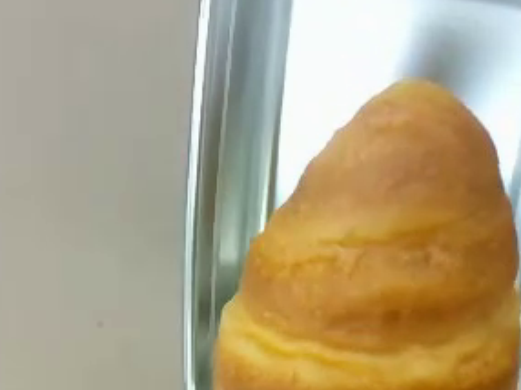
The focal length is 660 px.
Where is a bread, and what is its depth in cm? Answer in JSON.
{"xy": [367, 359], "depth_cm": 10.1}
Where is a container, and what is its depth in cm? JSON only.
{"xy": [217, 179], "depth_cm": 19.7}
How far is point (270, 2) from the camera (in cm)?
20.2
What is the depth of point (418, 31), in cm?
21.1
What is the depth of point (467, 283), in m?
0.101
